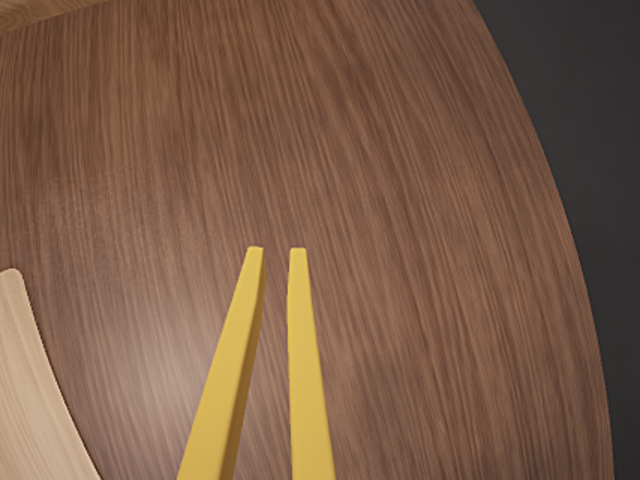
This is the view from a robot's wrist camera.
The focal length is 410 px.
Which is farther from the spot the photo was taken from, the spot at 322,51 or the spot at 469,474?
spot at 322,51
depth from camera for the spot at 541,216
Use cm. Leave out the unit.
23.7
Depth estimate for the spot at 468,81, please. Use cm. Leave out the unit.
24.6
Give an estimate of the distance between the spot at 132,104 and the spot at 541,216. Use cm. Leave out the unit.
25.9
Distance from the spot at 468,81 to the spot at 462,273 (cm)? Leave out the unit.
12.7
